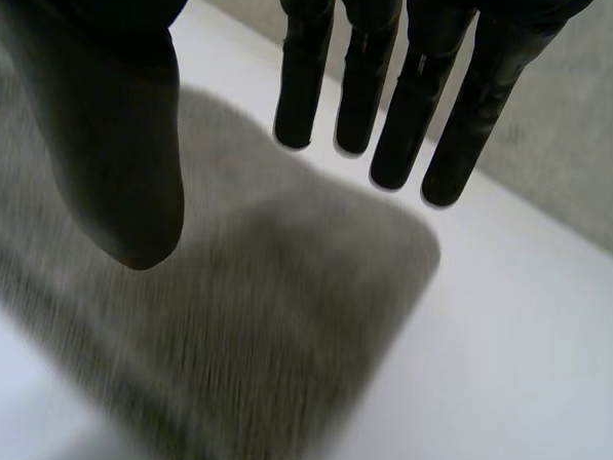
depth excess of point column 511, row 141 over point column 494, row 259: 6.2 in
depth excess of point column 540, row 202 over point column 535, row 297: 7.4 in
depth excess of point column 549, row 101 over point column 522, row 255: 3.7 in
camera range to point column 538, row 252: 19.4 in
